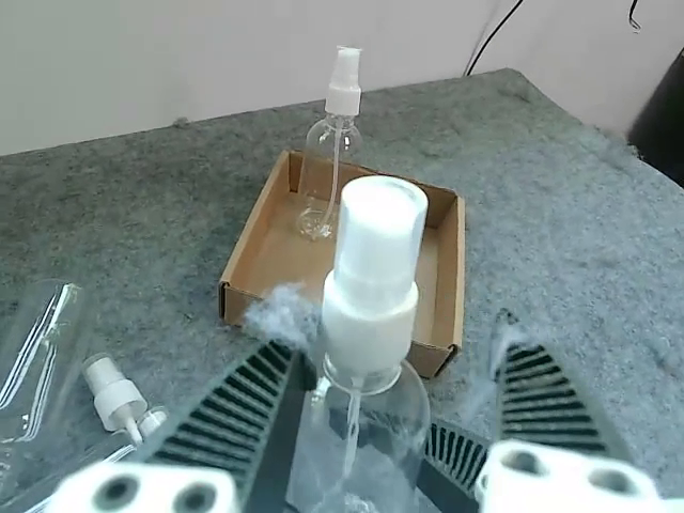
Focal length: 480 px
distance from the box @ column 267, row 250 to the surface at column 562, row 186 is roughly 0.32m
Ranking the surface at column 562, row 186 and the box @ column 267, row 250 by depth, the farther comes out as the surface at column 562, row 186.
A string stretched from the surface at column 57, row 344 to the surface at column 431, row 104 would measure 0.47m.
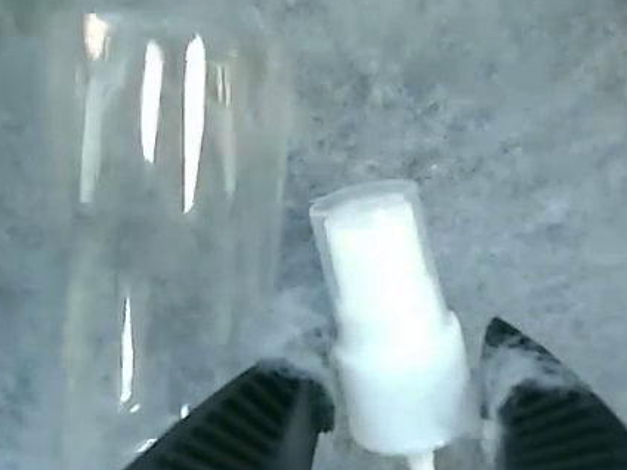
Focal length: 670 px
distance from the surface at column 512, row 421 to the surface at column 469, row 204 is roughly 0.04m
Ranking the surface at column 191, row 204 and the surface at column 601, row 448 by depth, the farther comes out as the surface at column 191, row 204.
A string stretched from the surface at column 191, row 204 to the surface at column 266, row 328 would measure 0.03m.
